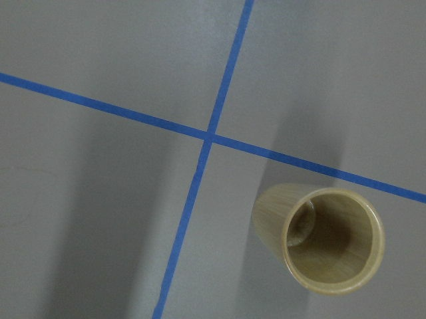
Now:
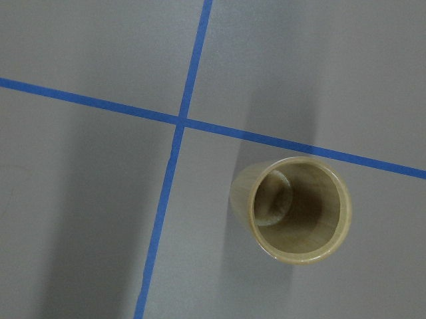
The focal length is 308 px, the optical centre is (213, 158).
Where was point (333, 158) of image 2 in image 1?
[357, 183]
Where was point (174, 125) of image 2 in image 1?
[202, 141]
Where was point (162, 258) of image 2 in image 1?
[181, 271]
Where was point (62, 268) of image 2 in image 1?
[82, 275]
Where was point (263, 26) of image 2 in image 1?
[297, 47]
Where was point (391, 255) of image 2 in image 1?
[408, 284]
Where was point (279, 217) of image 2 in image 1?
[301, 239]
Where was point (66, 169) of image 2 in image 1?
[92, 176]
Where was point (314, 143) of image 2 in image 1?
[340, 167]
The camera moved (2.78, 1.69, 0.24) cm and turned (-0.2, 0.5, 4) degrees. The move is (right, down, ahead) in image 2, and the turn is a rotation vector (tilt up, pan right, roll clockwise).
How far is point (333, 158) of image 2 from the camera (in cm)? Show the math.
Same point in image 1: (357, 183)
Lens distortion: small
Corrected for the turn = (357, 183) rotated by (0.2, -0.5, -4) degrees = (355, 172)
Shift in x = 355 - 333 = 22 px
Pixels from centre = 355 - 213 = 142 px
Depth = (focal length × move right - pixels from centre × move ahead) / shift = (308 × 2.78 - 142 × 0.24) / 22 = (856.24 - 34.08) / 22 = 822.16 / 22 = 37.4 cm
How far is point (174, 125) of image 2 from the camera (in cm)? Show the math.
Same point in image 1: (202, 141)
Lens distortion: small
Corrected for the turn = (202, 141) rotated by (0.2, -0.5, -4) degrees = (198, 141)
Shift in x = 198 - 174 = 24 px
Pixels from centre = 198 - 213 = -15 px
Depth = (focal length × move right - pixels from centre × move ahead) / shift = (308 × 2.78 - (-15) × 0.24) / 24 = (856.24 - (-3.6)) / 24 = 859.84 / 24 = 35.8 cm
